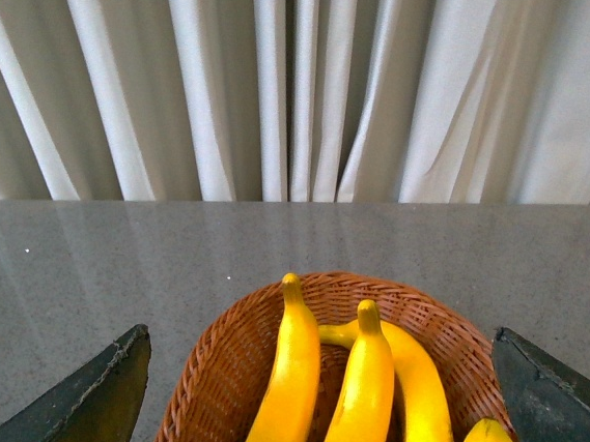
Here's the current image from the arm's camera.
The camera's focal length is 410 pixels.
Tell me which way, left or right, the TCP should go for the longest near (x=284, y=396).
Left, as far as I can tell.
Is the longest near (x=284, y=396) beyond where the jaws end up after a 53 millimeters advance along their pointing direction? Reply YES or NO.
YES
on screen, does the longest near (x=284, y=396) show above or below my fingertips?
The longest near (x=284, y=396) appears below the fingertips in the photo.
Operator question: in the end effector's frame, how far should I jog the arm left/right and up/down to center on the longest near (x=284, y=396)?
It's 10 millimeters to the left and 154 millimeters down.
